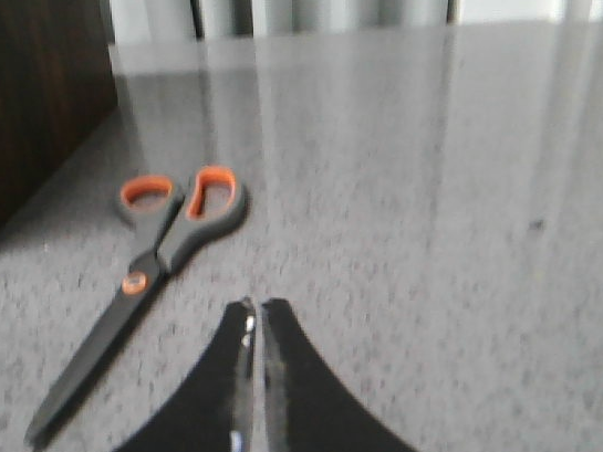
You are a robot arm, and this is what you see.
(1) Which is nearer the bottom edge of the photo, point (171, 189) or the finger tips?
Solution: The finger tips are nearer the bottom of the photo than point (171, 189).
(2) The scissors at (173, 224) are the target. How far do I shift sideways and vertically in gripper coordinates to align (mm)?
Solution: It's 43 millimeters left and 46 millimeters down.
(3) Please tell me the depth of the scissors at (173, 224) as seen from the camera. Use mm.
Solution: The depth is 285 millimeters.
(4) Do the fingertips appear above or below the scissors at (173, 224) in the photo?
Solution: In the photo, the fingertips are below the scissors at (173, 224).
